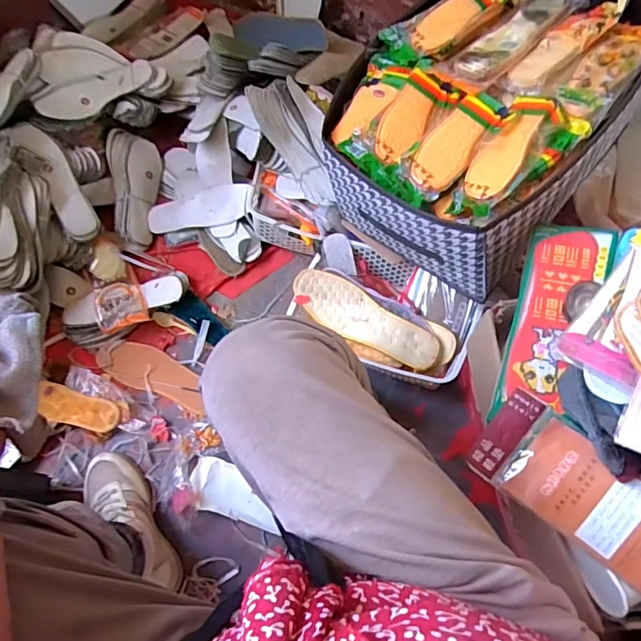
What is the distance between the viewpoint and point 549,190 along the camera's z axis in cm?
57.1

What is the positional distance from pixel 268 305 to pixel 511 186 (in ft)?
1.636

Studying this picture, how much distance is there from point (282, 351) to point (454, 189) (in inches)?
14.34

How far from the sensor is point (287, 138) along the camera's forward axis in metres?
0.844

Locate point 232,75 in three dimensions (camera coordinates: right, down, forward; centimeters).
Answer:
(-16.3, -46.4, 94.2)

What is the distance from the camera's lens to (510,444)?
512 mm

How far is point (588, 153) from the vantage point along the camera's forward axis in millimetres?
578

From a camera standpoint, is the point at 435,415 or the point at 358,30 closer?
the point at 435,415

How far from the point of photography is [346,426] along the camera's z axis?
362 millimetres

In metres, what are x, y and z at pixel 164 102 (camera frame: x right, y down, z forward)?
(-0.313, -0.439, 1.008)

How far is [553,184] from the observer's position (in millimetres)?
568

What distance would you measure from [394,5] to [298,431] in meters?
0.990

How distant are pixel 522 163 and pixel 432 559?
0.470 meters

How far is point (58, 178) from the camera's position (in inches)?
35.29

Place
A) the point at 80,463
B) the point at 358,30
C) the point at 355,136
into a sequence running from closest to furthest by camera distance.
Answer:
the point at 355,136
the point at 80,463
the point at 358,30

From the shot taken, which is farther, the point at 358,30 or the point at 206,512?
the point at 358,30

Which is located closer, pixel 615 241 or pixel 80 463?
pixel 615 241

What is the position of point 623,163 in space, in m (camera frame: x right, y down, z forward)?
(0.523, -0.270, 0.814)

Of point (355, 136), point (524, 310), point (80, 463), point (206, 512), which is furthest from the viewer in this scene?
point (80, 463)

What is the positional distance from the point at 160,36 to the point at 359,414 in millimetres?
1077

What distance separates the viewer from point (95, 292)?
0.894 m

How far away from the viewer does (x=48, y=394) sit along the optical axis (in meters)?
0.834

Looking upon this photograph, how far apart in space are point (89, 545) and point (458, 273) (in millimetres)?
545
